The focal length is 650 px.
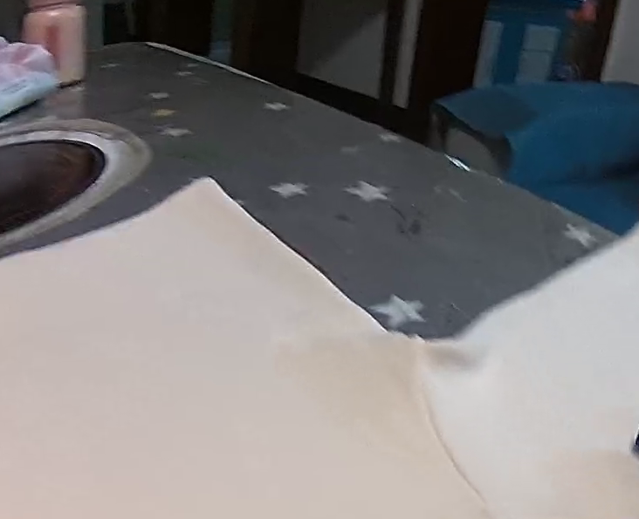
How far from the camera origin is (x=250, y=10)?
7.266ft

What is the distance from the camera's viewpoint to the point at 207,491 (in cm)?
19.1

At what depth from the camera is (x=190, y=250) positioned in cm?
33.2

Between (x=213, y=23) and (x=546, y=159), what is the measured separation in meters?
3.256

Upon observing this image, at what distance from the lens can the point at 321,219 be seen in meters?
0.383

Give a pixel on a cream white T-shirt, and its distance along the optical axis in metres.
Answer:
[119,416], 0.223 metres

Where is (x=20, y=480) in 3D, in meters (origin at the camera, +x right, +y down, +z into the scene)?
(-0.105, 0.066, 0.195)

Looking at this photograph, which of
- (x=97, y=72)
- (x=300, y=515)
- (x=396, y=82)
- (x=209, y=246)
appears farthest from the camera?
(x=396, y=82)

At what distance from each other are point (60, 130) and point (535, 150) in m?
0.910

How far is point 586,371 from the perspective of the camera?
247mm

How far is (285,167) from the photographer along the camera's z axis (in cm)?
46.3

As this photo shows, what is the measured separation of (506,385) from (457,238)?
0.143m

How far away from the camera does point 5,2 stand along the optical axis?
392.0 cm

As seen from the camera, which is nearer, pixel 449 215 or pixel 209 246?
pixel 209 246

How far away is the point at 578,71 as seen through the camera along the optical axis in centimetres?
343.4

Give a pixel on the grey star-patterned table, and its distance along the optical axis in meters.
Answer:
[328,154], 0.490 meters

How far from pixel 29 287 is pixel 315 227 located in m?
0.162

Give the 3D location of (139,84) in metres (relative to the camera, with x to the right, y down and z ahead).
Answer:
(-0.219, -0.215, 0.739)

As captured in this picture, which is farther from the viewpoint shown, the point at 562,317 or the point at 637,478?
the point at 562,317
